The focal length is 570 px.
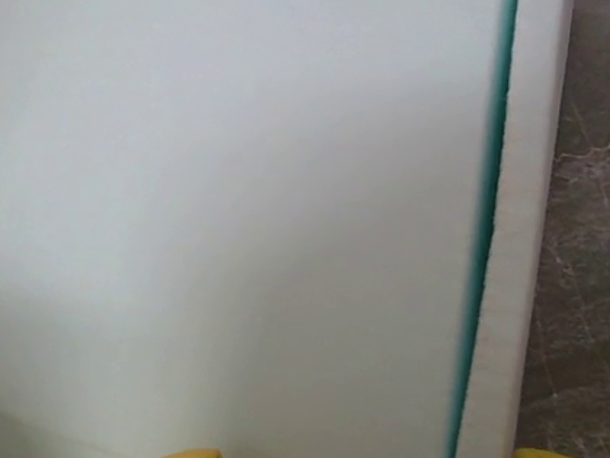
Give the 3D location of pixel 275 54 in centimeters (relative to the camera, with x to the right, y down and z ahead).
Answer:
(-0.5, -3.0, 10.2)

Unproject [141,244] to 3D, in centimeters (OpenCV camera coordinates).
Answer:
(-3.1, 0.3, 11.2)

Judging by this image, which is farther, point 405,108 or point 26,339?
point 26,339

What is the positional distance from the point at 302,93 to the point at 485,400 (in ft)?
0.189

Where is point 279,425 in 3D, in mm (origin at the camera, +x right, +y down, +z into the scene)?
(-4, 32, 93)

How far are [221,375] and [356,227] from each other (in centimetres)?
3.6

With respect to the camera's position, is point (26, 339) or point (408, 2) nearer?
point (408, 2)

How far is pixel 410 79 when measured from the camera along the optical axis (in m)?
0.089

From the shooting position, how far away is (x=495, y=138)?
0.268 feet

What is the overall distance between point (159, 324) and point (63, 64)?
61 mm

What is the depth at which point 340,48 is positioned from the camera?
0.315ft

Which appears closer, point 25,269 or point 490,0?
point 490,0

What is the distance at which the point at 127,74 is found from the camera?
11.9 cm

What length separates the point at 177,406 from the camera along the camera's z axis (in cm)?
10.4

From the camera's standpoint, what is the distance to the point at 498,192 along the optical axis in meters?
0.081

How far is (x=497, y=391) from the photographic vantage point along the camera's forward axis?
0.077 meters

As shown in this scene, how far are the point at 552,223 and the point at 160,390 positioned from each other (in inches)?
3.30

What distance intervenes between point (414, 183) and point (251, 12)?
0.046 m

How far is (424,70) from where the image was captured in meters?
0.088

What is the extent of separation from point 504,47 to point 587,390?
0.069 meters

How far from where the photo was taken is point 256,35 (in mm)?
105
